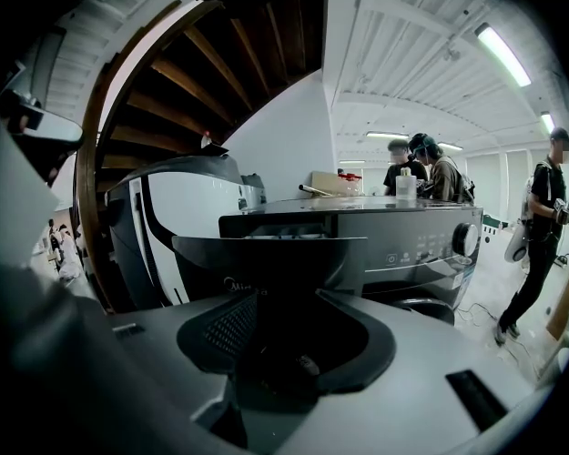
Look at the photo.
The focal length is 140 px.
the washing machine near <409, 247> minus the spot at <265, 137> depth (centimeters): -127
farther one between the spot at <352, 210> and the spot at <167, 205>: spot at <167, 205>
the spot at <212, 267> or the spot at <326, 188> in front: spot at <212, 267>
